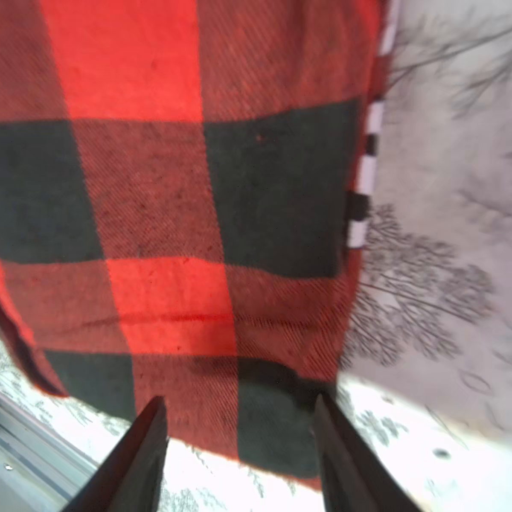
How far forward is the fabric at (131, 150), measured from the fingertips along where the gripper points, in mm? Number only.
27
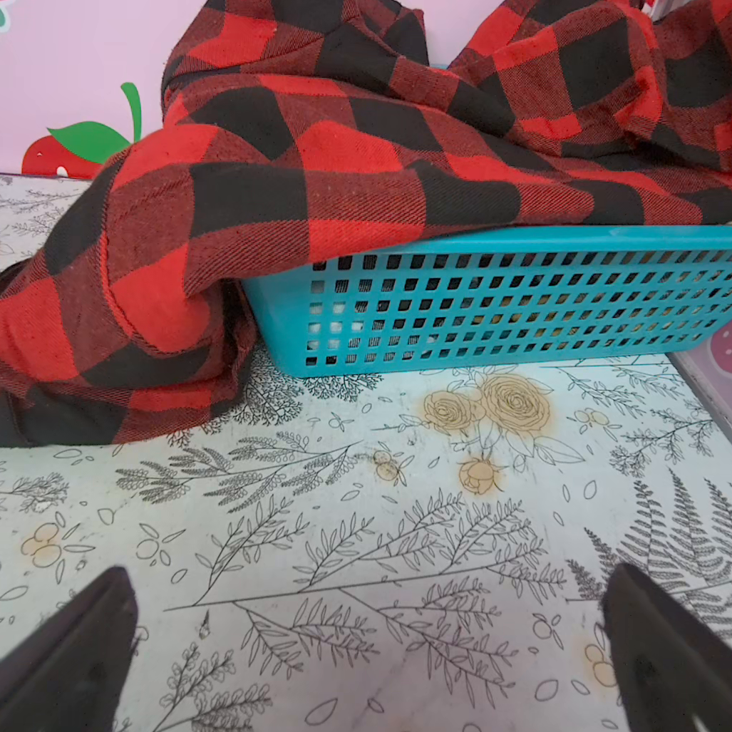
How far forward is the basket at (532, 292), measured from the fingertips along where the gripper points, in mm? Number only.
160
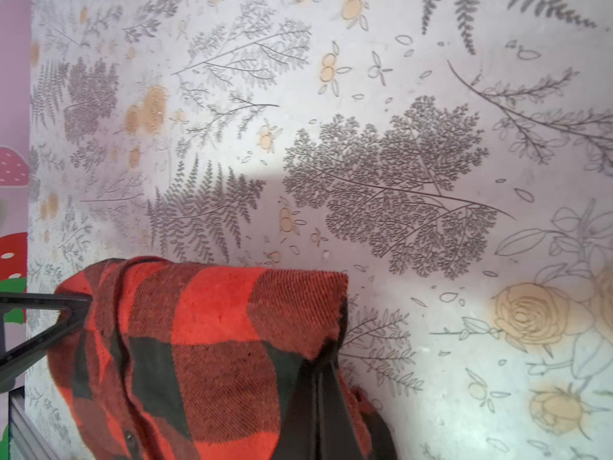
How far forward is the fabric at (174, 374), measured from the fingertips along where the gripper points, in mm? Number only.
18
